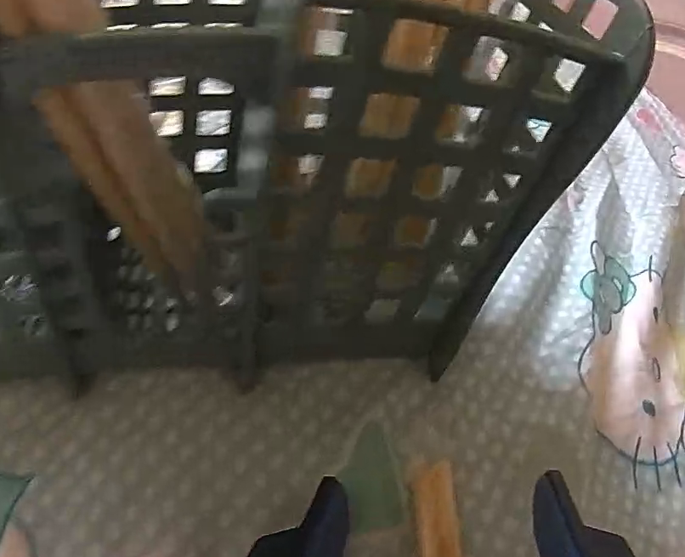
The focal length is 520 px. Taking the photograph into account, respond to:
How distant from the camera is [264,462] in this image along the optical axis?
0.127m

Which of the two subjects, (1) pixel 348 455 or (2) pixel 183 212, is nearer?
(2) pixel 183 212

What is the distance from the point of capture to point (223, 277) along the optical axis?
0.382 feet

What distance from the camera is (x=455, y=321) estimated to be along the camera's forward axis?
0.143m

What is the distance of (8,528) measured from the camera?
100 mm

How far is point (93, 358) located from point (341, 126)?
89 mm

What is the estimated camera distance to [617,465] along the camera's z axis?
0.143 meters

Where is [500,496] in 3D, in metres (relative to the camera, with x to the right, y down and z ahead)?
(0.042, 0.059, 0.130)

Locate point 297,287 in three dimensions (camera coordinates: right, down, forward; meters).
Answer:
(-0.011, 0.002, 0.123)

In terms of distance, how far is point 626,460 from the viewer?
0.145 metres

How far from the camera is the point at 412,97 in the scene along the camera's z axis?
0.088 meters

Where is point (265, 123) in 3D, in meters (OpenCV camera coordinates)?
(-0.013, -0.026, 0.084)

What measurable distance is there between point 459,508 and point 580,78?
10.7 cm

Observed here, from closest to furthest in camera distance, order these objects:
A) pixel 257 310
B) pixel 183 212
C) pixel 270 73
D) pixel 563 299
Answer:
pixel 270 73
pixel 183 212
pixel 257 310
pixel 563 299

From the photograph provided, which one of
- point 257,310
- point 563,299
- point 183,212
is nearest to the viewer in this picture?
point 183,212

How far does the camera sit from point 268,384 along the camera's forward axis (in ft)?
0.467

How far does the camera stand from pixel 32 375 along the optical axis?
12.5 cm

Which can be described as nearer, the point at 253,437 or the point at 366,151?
the point at 366,151

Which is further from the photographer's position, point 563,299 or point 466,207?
point 563,299

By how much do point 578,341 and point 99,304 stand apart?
15.5 centimetres

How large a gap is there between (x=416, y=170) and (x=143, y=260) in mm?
63

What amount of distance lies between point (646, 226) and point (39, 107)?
0.256 metres

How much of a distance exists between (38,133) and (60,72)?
1.4cm
